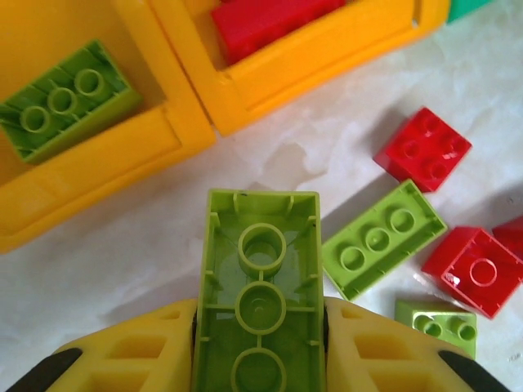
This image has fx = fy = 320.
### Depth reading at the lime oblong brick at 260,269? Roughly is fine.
~0.08 m

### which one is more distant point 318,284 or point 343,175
Point 343,175

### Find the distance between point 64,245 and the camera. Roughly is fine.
~0.18 m

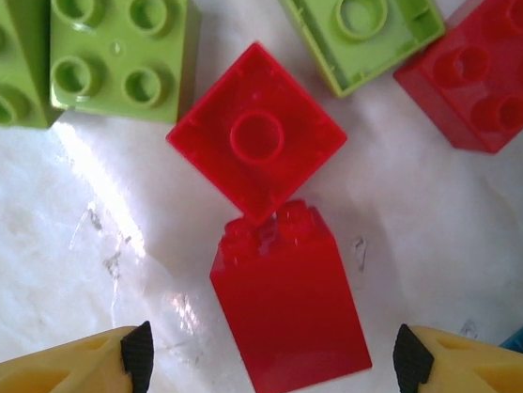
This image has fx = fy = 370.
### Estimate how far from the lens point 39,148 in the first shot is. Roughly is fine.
~0.15 m

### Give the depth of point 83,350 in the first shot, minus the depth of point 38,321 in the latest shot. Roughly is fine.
-0.06 m

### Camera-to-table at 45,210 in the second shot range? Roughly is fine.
~0.12 m

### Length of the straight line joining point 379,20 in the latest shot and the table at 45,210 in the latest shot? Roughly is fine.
~0.11 m

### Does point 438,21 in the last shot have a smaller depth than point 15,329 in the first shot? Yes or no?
Yes

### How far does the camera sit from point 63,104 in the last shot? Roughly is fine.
~0.09 m

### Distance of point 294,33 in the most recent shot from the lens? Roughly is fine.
~0.11 m

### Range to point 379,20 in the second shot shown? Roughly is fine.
~0.10 m

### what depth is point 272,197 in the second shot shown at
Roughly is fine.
~0.10 m

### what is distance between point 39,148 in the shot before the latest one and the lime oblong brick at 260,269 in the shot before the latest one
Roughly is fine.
~0.13 m

